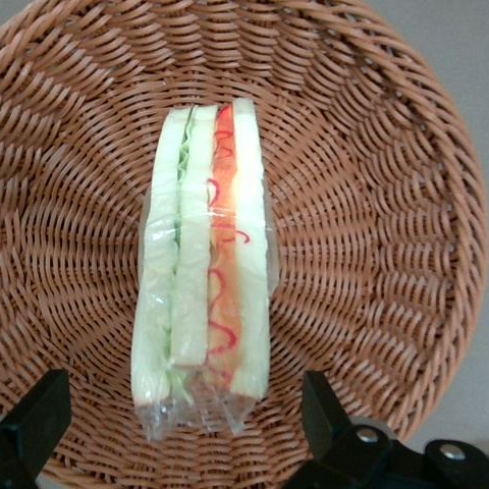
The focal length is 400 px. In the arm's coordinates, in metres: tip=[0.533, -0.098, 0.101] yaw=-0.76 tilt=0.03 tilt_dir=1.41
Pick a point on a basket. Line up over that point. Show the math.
Basket: pixel (12, 255)
Spot straight below the gripper: (189, 376)
Offset right in the image ≈ -0.114 m
Offset up in the image ≈ 0.039 m
Image right, in the arm's axes = (cos(yaw), sin(yaw)) = (cos(-0.76), sin(-0.76)) = (0.725, -0.689)
Image up, in the arm's axes = (-sin(yaw), cos(yaw)) = (0.689, 0.725)
Move = offset right × image right + offset up × image up = -0.114 × (0.725, -0.689) + 0.039 × (0.689, 0.725) = (-0.056, 0.107) m
Target = tip + move = (0.533, -0.098) + (-0.056, 0.107) = (0.477, 0.009) m
Length of the move = √((-0.056)² + 0.107²) = 0.121 m
Lined up to begin with (within 0.02 m)? 0.121 ≥ 0.02, so no
